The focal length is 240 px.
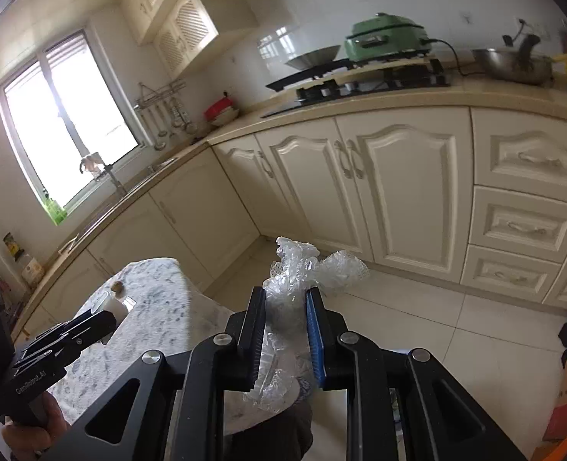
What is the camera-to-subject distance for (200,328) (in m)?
0.295

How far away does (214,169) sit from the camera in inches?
49.25

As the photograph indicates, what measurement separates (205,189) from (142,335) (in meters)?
1.035

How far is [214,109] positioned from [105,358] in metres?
1.708

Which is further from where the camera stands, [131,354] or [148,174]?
[148,174]

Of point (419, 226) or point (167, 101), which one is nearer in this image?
point (419, 226)

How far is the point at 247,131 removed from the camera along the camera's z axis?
937mm

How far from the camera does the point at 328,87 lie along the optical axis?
715 mm

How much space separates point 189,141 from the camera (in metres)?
1.620

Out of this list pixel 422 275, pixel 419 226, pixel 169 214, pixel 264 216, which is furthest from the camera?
pixel 264 216

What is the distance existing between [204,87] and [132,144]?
2.373 feet

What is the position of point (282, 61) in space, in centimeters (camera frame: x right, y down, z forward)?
(-0.5, -101.4, 116.8)

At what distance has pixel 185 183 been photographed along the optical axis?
1.153 m

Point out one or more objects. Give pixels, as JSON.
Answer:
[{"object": "crumpled clear plastic wrap", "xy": [307, 268]}]

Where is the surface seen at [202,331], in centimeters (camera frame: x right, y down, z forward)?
(-11.1, 13.9, 29.3)

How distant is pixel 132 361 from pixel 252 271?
1.164m

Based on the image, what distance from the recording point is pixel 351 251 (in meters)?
1.077

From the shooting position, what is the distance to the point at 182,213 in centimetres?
116.6
